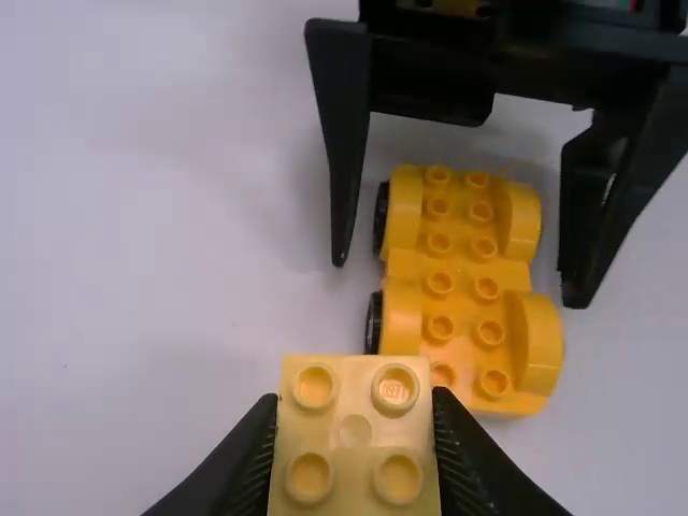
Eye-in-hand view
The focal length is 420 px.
| viewer distance to pixel (273,54) | 0.231 m |
| lens-to-pixel (524,297) distance | 0.134 m |
| pixel (620,80) depth from viewpoint | 0.135 m |
| measured distance pixel (232,38) to pixel (620,80) | 0.197 m |
